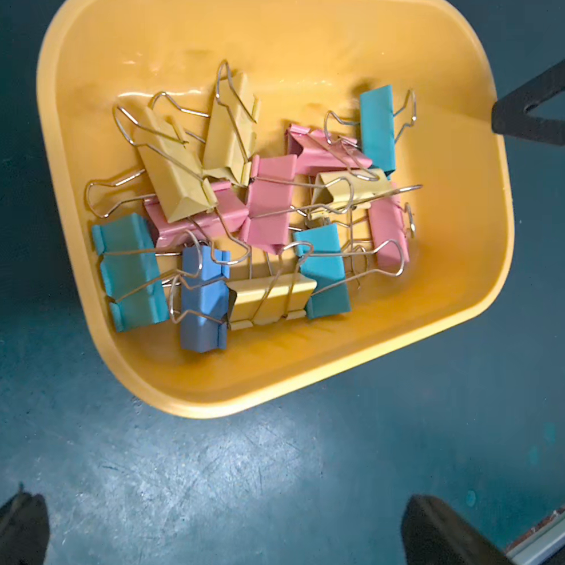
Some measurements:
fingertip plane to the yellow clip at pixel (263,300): 12.5 centimeters.
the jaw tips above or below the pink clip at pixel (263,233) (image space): Below.
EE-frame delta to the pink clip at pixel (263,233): Right: 2.2 centimeters, up: 2.1 centimeters, forward: 14.7 centimeters.
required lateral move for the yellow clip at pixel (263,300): Right.
